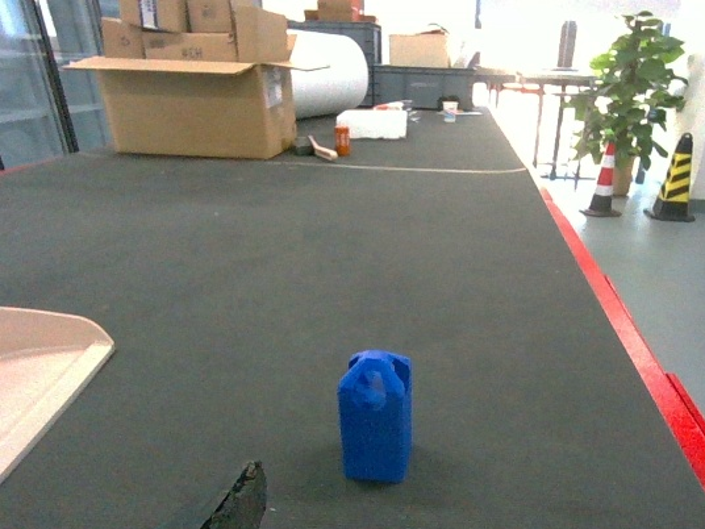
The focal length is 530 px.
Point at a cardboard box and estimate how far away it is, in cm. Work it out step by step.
Location: (121, 38)
Edge pixels: (103, 38), (141, 38)
Size in the image = 141 - 103 = 38 px
True size ≈ 9.4 cm
Distance from the camera = focal length × true size / size in the image = 530 × 9.4 / 38 = 131.1 cm
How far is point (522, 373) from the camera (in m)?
0.526
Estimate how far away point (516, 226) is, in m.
0.980
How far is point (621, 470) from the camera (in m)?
0.401
